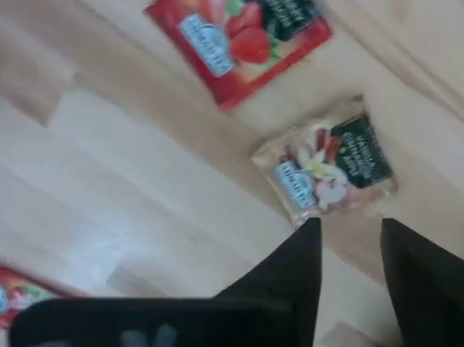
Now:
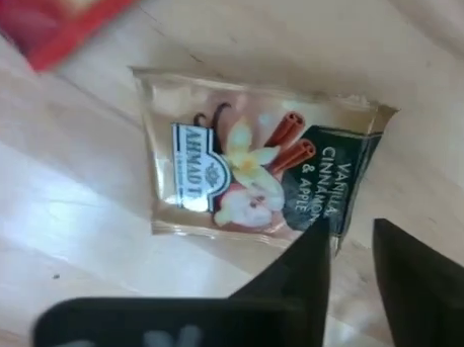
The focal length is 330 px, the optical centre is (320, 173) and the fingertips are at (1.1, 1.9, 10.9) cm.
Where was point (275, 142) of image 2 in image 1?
[320, 147]
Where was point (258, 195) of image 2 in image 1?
[331, 179]
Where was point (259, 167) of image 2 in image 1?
[321, 164]
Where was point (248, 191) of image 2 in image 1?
[325, 180]
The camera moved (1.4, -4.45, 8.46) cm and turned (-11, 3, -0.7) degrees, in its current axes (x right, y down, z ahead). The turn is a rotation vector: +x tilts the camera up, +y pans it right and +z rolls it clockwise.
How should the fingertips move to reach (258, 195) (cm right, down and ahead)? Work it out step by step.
In image 1: (331, 179)
Lens distortion: small
With the camera's turn undone = (331, 179) rotated by (11, -3, 0.7) degrees = (314, 115)
Disparity in y = 115 - 195 = -80 px
Pixels from centre = 115 - 173 = -58 px
Depth = (focal length · move down - pixels from centre · move ahead) / disparity = (330 · (-4.45) - (-58) · 8.46) / (-80) = (-1468.5 - (-490.68)) / (-80) = -977.82 / (-80) = 12.2 cm
Right of the camera = (x - centre x) · depth / focal length = (258 - 320) · 12.2 / 330 = -2.3 cm
Down from the camera = (y - centre y) · depth / focal length = (195 - 173) · 12.2 / 330 = 0.8 cm
Offset = (right, down, depth) - fingertips = (-2.3, 0.8, 12.2) - (1.1, 1.9, 10.9) = (-3.4, -1.1, 1.3) cm
Between the fingers? no
